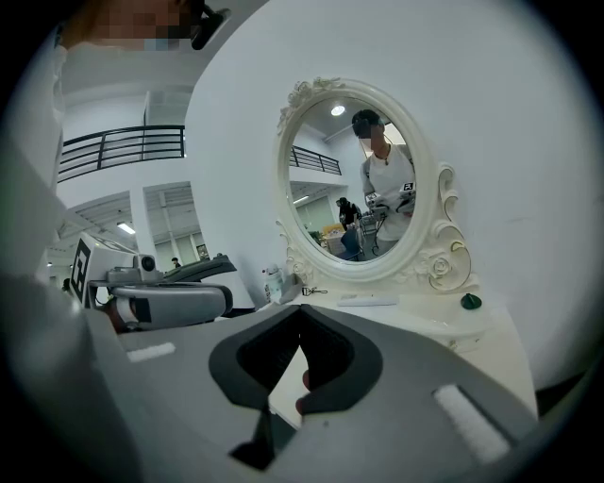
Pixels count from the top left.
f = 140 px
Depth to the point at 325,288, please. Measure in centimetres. Approximately 55.2 cm.
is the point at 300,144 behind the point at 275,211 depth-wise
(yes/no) No.
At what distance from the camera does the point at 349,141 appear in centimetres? Maybe 37.9 cm.
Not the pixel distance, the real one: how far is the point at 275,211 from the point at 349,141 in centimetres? Roughly 41.3 cm in a straight line.
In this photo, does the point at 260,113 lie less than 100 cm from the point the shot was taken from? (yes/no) Yes.
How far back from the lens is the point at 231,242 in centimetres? Roughly 108.9 cm from the viewpoint.
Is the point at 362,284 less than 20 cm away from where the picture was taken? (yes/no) No.
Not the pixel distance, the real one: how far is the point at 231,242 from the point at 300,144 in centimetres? 91.4 cm
